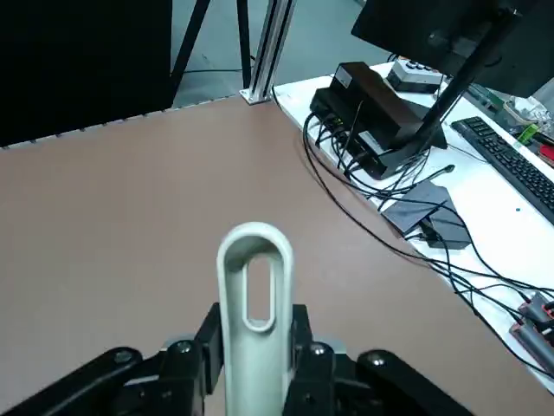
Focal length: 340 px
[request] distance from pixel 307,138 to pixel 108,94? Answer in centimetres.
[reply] 47cm.
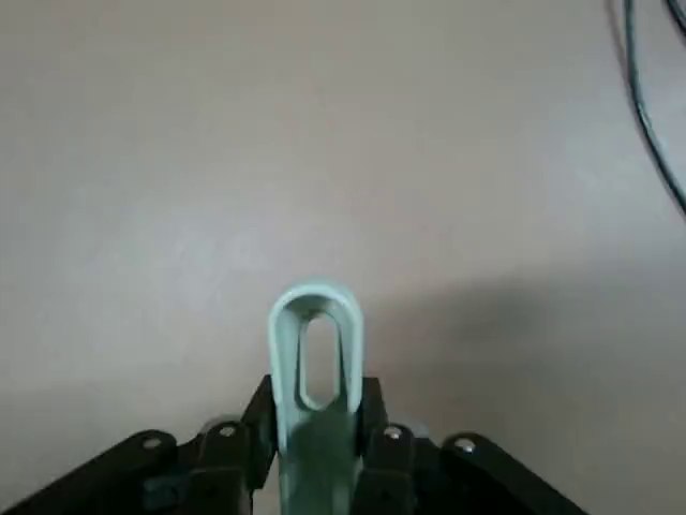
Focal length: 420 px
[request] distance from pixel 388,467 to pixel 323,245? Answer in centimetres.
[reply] 25cm.
